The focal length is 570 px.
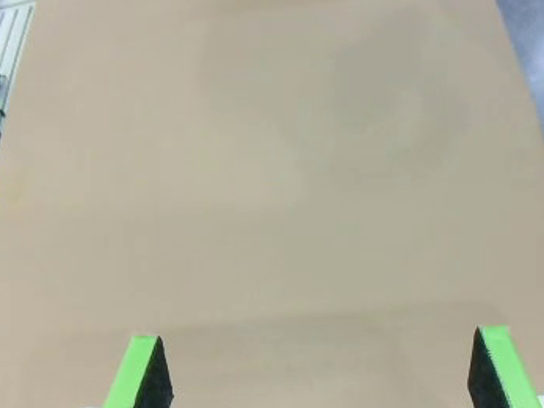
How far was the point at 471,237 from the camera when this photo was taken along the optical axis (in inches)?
19.59

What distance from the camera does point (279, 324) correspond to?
0.49 metres

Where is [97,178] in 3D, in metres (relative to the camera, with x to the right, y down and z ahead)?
(-0.182, -0.026, 0.577)

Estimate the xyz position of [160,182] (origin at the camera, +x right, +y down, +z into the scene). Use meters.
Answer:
(-0.112, -0.021, 0.565)

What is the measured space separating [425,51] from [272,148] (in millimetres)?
206

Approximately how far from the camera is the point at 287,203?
1.762 feet

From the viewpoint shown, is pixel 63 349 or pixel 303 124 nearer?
pixel 63 349

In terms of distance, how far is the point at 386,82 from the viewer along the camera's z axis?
58.5cm

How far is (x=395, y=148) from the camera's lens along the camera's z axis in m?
0.55

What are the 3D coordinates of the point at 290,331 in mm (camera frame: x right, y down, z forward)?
(15, 110, 481)

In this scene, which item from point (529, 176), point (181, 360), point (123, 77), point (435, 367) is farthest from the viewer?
point (123, 77)

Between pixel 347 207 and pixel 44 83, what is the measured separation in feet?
1.30

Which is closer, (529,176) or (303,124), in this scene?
(529,176)

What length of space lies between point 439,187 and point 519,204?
3.13 inches

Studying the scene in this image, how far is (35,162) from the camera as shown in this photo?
59.8 cm

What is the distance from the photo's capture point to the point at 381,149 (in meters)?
0.55

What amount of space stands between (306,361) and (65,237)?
0.27m

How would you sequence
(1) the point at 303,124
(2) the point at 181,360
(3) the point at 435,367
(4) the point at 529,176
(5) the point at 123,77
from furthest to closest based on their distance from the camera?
(5) the point at 123,77, (1) the point at 303,124, (4) the point at 529,176, (2) the point at 181,360, (3) the point at 435,367

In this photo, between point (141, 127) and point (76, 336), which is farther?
point (141, 127)

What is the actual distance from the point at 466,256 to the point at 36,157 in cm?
46.1

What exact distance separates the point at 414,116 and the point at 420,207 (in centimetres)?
10.2

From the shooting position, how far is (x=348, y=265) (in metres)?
0.50

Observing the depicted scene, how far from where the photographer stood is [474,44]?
0.59 meters
